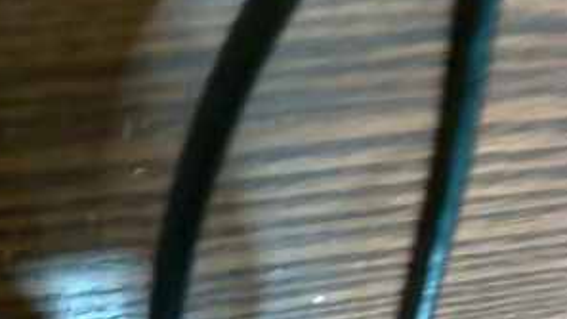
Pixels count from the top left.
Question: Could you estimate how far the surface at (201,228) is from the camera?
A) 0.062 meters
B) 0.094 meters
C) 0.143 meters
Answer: B

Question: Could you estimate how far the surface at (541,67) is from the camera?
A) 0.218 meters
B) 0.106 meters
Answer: B

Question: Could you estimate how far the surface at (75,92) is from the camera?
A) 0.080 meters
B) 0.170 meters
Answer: A

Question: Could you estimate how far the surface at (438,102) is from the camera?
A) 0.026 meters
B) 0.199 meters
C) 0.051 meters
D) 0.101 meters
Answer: D

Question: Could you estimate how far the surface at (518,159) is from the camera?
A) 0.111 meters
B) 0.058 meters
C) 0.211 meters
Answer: A

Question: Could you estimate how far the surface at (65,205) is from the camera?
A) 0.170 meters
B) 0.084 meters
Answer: B

